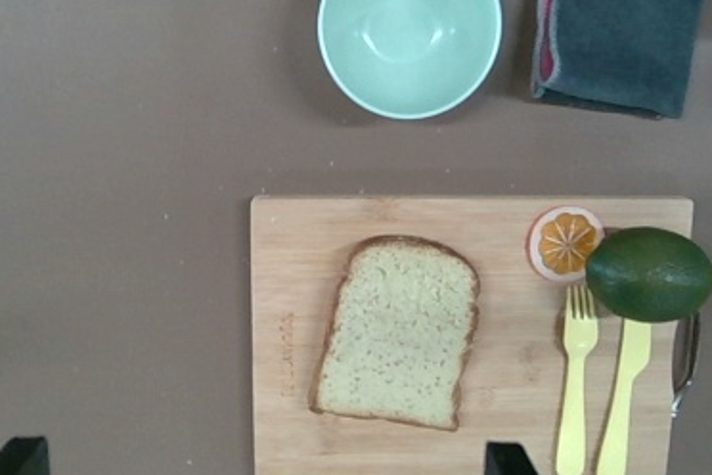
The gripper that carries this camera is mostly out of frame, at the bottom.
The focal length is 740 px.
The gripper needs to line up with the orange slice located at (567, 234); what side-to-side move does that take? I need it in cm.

Right by 19.7 cm.

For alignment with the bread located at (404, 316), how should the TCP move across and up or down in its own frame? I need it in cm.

Right by 7.5 cm, down by 7.7 cm.

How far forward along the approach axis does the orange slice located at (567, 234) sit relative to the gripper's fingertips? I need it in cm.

Roughly 38.6 cm.

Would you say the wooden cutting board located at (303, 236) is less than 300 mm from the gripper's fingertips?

No.

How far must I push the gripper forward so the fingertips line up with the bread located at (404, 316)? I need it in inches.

Roughly 14.8 in.

